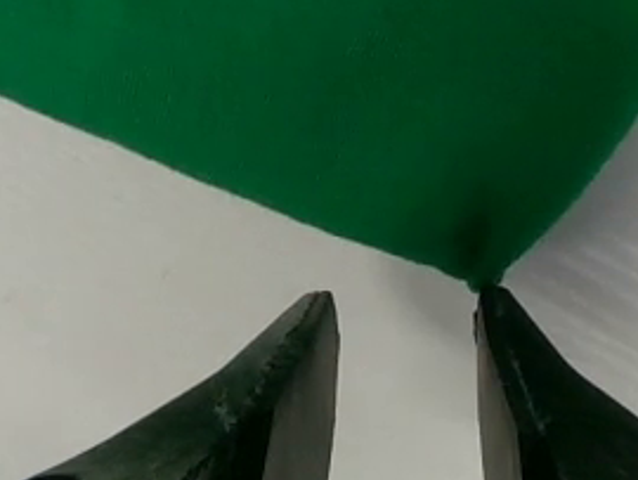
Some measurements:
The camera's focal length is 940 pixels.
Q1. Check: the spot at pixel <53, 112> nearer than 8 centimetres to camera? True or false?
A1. false

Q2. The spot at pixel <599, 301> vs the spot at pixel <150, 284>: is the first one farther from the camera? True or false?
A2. false

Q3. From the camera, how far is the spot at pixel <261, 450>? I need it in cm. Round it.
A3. 9 centimetres

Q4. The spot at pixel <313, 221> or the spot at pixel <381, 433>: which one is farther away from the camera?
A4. the spot at pixel <381, 433>

